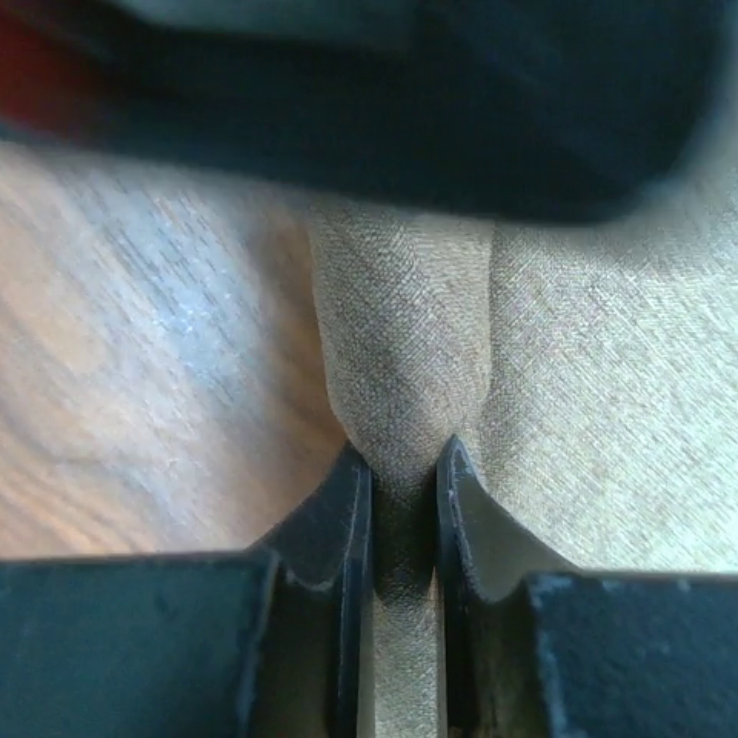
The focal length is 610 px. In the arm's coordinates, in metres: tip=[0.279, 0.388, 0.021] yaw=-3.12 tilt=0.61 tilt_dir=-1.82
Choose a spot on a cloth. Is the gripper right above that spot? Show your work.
Cloth: at (661, 377)
Spot straight below the gripper: (406, 451)
Offset right in the picture ≈ 0.069 m
Offset up in the picture ≈ 0.015 m
Picture right, in the arm's axes = (cos(yaw), sin(yaw)) = (cos(-3.12), sin(-3.12)) = (-1.000, -0.022)
Picture up, in the arm's axes = (-sin(yaw), cos(yaw)) = (0.022, -1.000)
Move = offset right * picture right + offset up * picture up = 0.069 * (-1.000, -0.022) + 0.015 * (0.022, -1.000) = (-0.069, -0.017) m
New position = tip + move = (0.279, 0.388) + (-0.069, -0.017) = (0.210, 0.371) m
Length of the move = sqrt((-0.069)^2 + (-0.017)^2) = 0.071 m
Lined up (within 0.02 m)? 0.071 >= 0.02, so no
